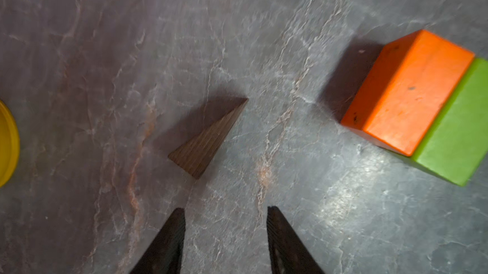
hand-cam up/down offset from the gripper's centerline to the green block (mm; positive means down) = -21
end effector to the green block axial (mm) = 19
sideways alignment to the green block (mm; count left as positive) = -121
